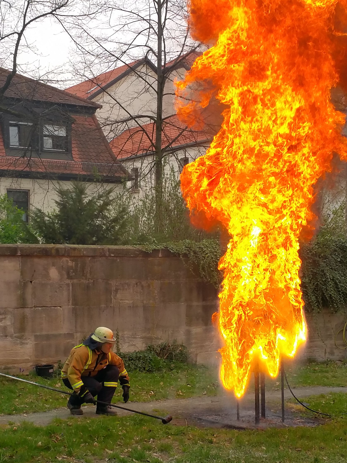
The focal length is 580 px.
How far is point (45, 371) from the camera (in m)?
10.320
